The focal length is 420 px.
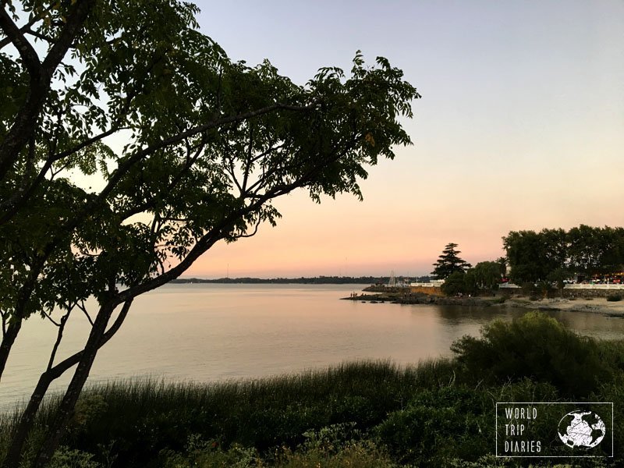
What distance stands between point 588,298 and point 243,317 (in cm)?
6225

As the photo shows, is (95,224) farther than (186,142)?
No

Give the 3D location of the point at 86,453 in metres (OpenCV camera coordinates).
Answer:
(-4.09, 3.99, 7.64)

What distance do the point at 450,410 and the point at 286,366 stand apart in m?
17.4

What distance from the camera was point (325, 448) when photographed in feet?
26.7

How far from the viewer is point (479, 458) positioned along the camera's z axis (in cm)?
666

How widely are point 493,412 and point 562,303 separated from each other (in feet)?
248

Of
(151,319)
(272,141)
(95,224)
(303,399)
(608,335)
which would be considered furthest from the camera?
(151,319)

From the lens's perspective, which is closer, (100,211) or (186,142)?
(100,211)

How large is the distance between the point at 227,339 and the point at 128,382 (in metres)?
19.4

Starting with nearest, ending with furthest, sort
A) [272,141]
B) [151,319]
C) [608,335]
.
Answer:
[272,141] → [608,335] → [151,319]

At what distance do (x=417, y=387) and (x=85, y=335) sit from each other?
132 ft

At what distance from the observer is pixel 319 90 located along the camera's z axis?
23.1 ft

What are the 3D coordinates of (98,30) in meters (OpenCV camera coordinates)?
(-2.47, -2.36, 4.87)

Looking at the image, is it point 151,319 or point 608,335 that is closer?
point 608,335

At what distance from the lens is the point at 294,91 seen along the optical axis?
7723 millimetres

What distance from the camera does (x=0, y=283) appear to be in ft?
13.4

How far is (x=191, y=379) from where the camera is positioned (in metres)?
21.2

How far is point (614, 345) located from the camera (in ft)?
59.8

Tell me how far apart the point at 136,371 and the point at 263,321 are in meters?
32.4

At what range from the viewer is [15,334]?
630 centimetres

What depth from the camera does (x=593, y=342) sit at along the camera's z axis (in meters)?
12.8

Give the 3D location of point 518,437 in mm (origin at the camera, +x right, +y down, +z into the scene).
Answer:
(3580, 3525, 7301)
